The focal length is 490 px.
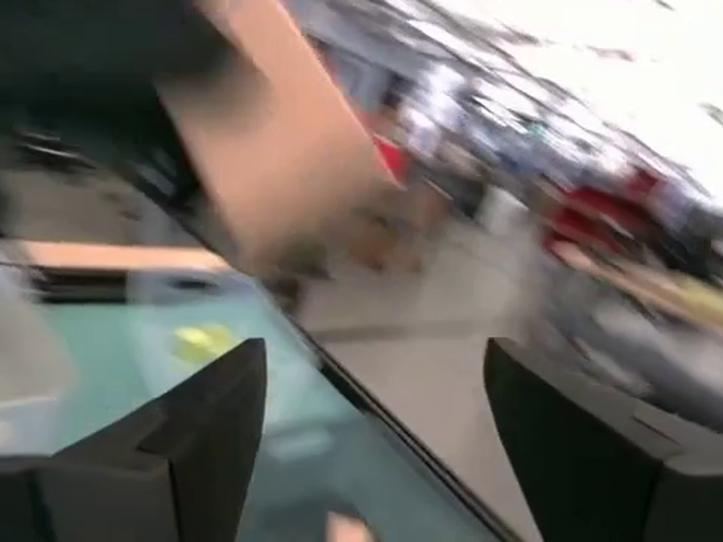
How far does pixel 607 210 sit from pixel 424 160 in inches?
52.11

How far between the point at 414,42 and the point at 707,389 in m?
3.457

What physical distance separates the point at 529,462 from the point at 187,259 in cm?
70.3

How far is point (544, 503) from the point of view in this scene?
85 mm

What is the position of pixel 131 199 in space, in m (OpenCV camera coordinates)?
(-1.544, -0.481, 3.167)

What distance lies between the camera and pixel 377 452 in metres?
0.411

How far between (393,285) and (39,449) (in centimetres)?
333.5

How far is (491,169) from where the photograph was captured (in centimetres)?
425.6

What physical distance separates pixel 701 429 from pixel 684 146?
423.9 cm

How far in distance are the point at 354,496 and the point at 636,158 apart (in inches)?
158.02

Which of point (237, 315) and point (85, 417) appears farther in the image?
point (237, 315)

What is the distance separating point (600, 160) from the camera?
3846 mm

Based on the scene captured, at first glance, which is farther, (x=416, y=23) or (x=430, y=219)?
(x=416, y=23)

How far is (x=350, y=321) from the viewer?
277.3 cm

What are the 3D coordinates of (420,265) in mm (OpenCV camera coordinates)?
(476, -43, 4031)

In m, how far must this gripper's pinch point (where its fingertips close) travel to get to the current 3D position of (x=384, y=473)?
0.330

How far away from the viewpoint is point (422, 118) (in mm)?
3637

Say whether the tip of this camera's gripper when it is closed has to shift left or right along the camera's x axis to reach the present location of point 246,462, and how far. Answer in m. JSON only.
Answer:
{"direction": "left", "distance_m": 0.023}

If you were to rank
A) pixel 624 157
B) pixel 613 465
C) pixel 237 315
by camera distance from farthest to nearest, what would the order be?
pixel 624 157, pixel 237 315, pixel 613 465

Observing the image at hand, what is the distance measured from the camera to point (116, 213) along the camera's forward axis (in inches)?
113.54

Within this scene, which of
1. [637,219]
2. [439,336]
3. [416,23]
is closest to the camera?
[439,336]

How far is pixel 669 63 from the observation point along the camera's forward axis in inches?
139.86

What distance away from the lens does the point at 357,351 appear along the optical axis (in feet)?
8.089

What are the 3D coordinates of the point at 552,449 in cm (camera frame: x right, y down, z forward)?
(3.1, 3.0, 8.2)

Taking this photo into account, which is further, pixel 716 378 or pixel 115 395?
pixel 716 378

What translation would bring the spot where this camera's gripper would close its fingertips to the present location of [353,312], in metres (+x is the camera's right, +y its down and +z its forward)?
(-0.058, 0.226, 2.783)

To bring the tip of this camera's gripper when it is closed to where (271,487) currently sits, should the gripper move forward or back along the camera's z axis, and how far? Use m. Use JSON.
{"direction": "forward", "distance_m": 0.254}
